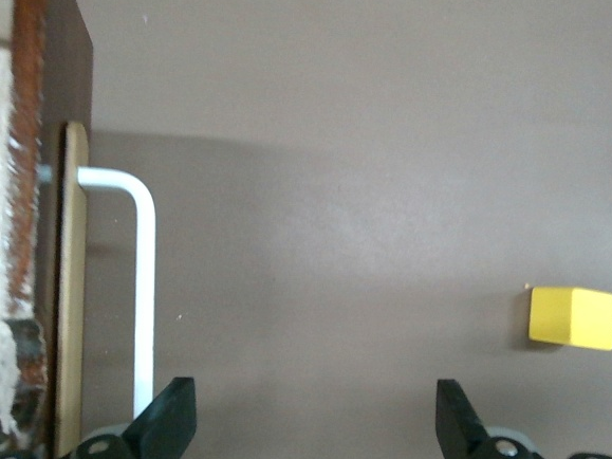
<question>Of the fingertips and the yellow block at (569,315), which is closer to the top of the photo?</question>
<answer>The yellow block at (569,315).</answer>
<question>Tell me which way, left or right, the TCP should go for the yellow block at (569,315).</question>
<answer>Right.</answer>
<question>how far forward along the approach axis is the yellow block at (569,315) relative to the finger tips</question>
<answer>0.182m.</answer>
